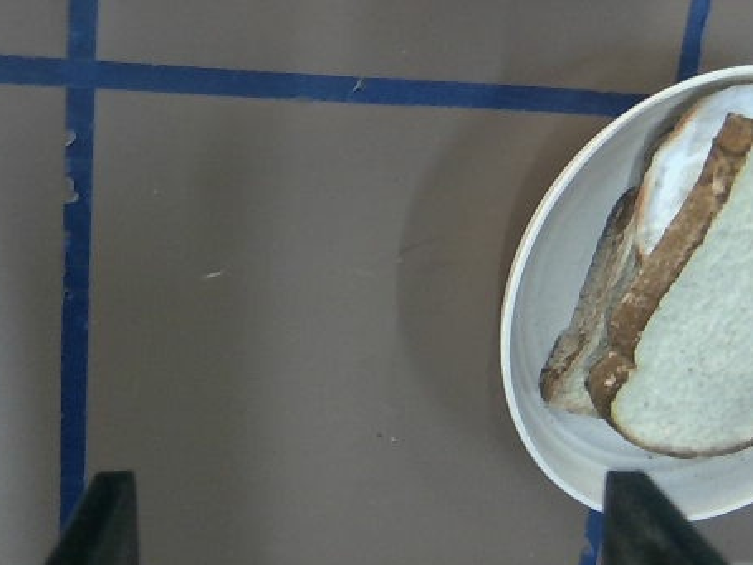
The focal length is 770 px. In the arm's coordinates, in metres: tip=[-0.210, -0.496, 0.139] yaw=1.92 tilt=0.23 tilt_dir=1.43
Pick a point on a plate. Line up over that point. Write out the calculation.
Plate: pixel (573, 448)
Going straight down, the gripper lands at: (261, 282)
Error right in the image ≈ 0.134 m
Error up in the image ≈ -0.084 m
Image right, in the arm's axes = (cos(yaw), sin(yaw)) = (cos(1.92), sin(1.92)) = (-0.342, 0.940)
Image up, in the arm's axes = (-sin(yaw), cos(yaw)) = (-0.940, -0.342)
Move = error right × image right + error up × image up = 0.134 × (-0.342, 0.940) + (-0.084) × (-0.940, -0.342) = (0.033, 0.155) m
Target = tip + move = (-0.210, -0.496) + (0.033, 0.155) = (-0.177, -0.341) m
Distance to move = √(0.033² + 0.155²) = 0.158 m
Lined up already (within 0.02 m)? 0.158 ≥ 0.02, so no
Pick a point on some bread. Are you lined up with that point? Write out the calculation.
Bread: pixel (720, 318)
Going straight down, the gripper lands at: (261, 282)
Error right in the image ≈ 0.176 m
Error up in the image ≈ -0.017 m
Image right, in the arm's axes = (cos(yaw), sin(yaw)) = (cos(1.92), sin(1.92)) = (-0.342, 0.940)
Image up, in the arm's axes = (-sin(yaw), cos(yaw)) = (-0.940, -0.342)
Move = error right × image right + error up × image up = 0.176 × (-0.342, 0.940) + (-0.017) × (-0.940, -0.342) = (-0.044, 0.171) m
Target = tip + move = (-0.210, -0.496) + (-0.044, 0.171) = (-0.254, -0.325) m
Distance to move = √((-0.044)² + 0.171²) = 0.177 m
Lined up (within 0.02 m)? 0.177 ≥ 0.02, so no
